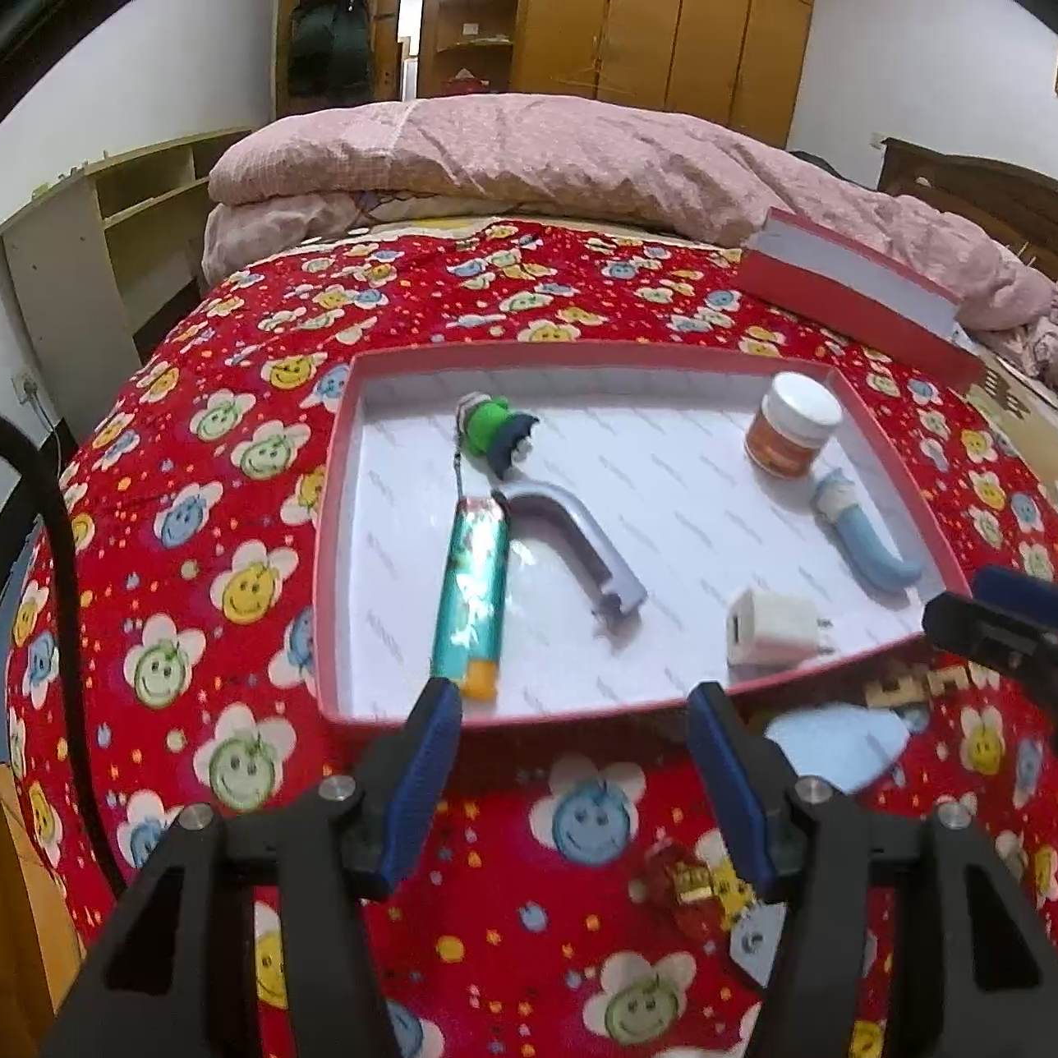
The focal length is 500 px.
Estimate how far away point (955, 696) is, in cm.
19.7
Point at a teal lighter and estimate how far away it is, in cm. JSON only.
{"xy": [466, 646], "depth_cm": 16.7}
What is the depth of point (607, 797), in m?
0.159
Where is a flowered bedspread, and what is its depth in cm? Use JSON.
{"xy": [530, 943], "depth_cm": 12.9}
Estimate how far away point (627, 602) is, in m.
0.179
